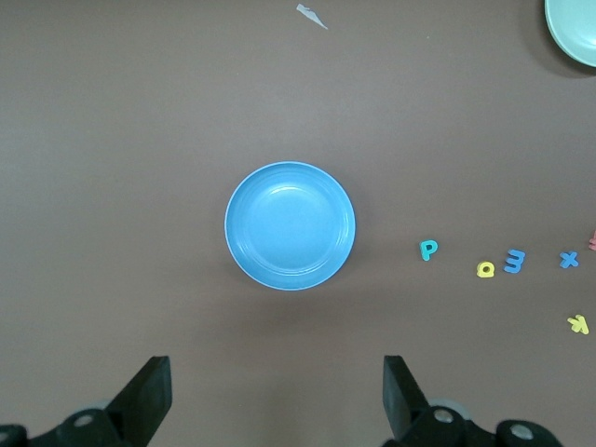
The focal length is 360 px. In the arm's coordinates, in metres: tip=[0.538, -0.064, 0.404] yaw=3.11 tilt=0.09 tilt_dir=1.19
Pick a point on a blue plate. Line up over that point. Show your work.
Blue plate: pixel (291, 223)
Going straight down, the gripper lands at: (302, 222)
Error right in the image ≈ -0.018 m
Error up in the image ≈ -0.001 m
Image right, in the arm's axes = (cos(yaw), sin(yaw)) = (cos(3.11), sin(3.11)) = (-1.000, 0.032)
Image up, in the arm's axes = (-sin(yaw), cos(yaw)) = (-0.032, -1.000)
Move = error right × image right + error up × image up = -0.018 × (-1.000, 0.032) + (-0.001) × (-0.032, -1.000) = (0.018, 0.000) m
Goal = tip + move = (0.538, -0.064) + (0.018, 0.000) = (0.556, -0.064) m
Length of the move = √(0.018² + 0.000²) = 0.018 m
Lined up already (within 0.02 m)? 0.018 < 0.02, so yes
